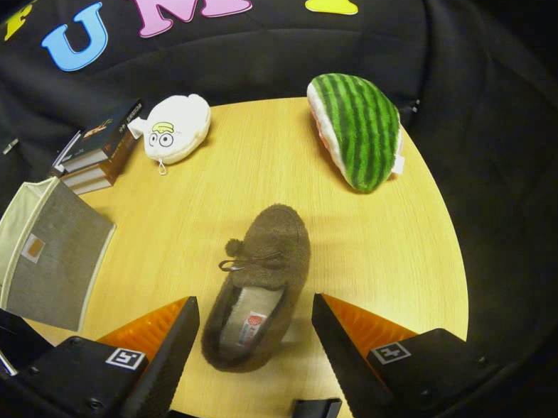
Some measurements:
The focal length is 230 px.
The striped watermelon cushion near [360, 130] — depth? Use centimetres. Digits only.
31.2
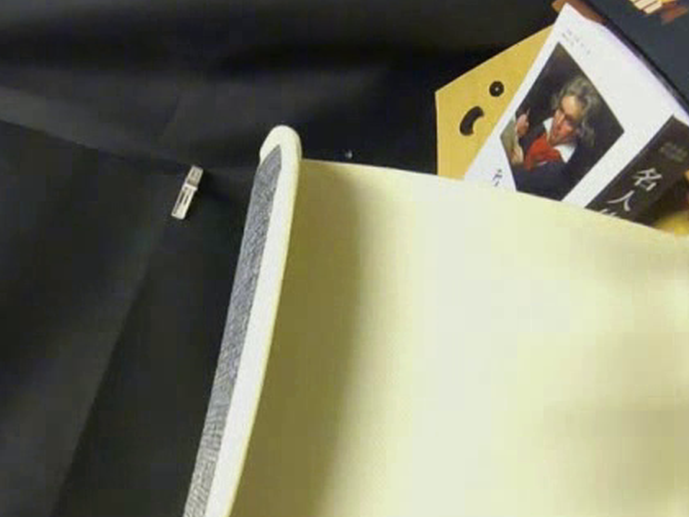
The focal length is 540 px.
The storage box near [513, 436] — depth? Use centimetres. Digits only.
16.4
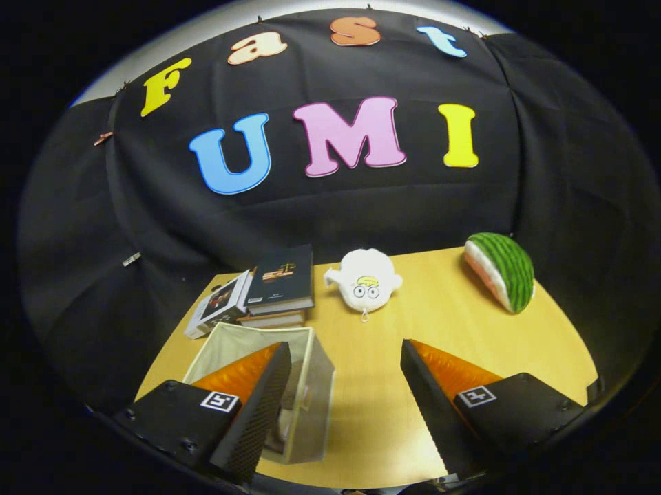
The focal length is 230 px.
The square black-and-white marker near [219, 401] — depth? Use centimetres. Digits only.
6.2
